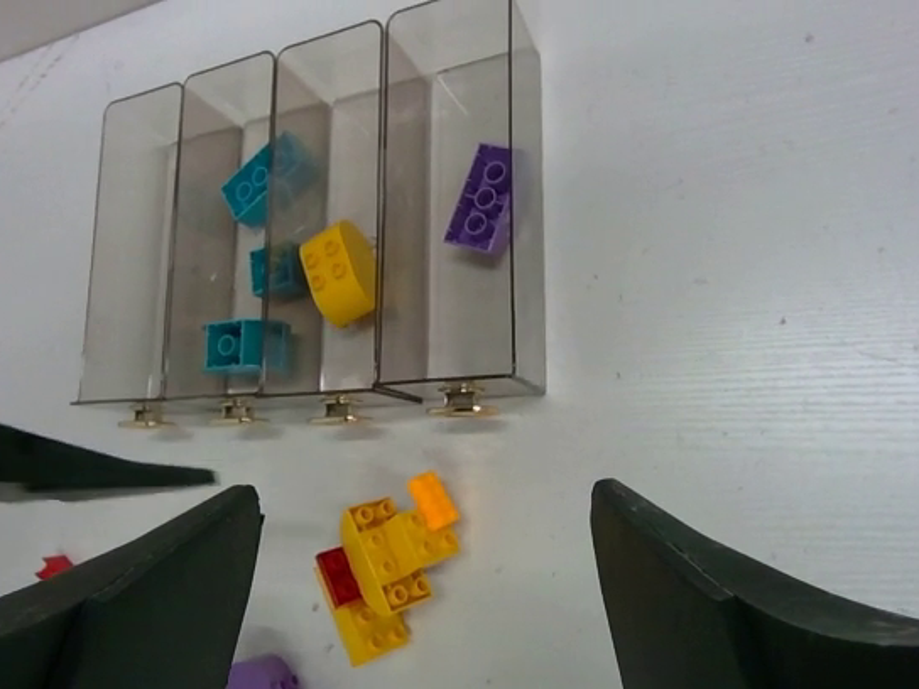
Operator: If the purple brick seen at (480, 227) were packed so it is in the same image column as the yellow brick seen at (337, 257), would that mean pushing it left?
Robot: Yes.
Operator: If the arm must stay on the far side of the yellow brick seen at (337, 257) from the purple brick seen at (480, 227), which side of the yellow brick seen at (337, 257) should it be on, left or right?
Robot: Left.
